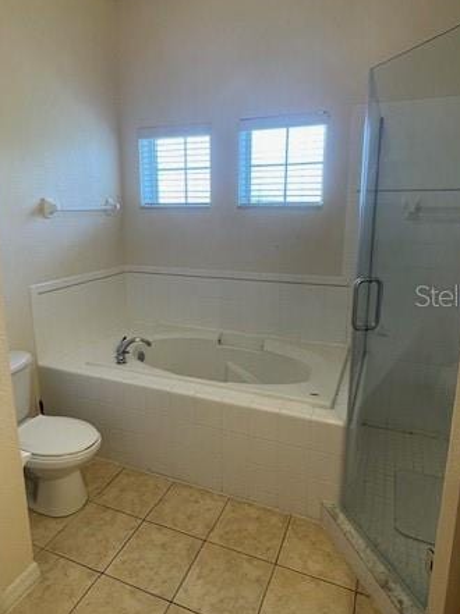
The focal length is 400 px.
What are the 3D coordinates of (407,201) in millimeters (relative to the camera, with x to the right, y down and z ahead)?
(979, -592, 2256)

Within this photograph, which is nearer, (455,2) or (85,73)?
(455,2)

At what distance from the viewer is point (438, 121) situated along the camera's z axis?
7.15 ft

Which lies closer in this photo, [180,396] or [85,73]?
[180,396]

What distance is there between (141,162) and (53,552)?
2.54m

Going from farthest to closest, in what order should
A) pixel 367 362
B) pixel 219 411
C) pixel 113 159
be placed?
1. pixel 113 159
2. pixel 367 362
3. pixel 219 411

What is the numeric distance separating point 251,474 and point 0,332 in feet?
4.40

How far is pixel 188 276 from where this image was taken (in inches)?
121

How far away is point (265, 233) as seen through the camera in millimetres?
2836

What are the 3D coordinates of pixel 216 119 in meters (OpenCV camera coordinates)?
(-0.10, -1.32, 2.77)

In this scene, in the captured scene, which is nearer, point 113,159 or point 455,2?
point 455,2

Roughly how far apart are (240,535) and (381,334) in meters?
1.34

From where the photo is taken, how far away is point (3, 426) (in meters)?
1.40

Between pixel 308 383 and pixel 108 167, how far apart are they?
6.87 ft

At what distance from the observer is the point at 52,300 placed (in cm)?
251

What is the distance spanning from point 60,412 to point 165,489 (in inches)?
32.0

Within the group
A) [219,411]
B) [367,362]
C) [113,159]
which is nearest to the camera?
[219,411]

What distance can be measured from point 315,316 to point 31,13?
2.52 meters

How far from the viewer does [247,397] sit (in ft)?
6.68

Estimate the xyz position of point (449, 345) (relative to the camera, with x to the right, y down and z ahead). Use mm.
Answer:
(1184, 206, 2244)

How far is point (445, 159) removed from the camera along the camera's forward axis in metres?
2.17

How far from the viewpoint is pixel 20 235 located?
7.45ft

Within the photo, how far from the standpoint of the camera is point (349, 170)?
8.43 ft
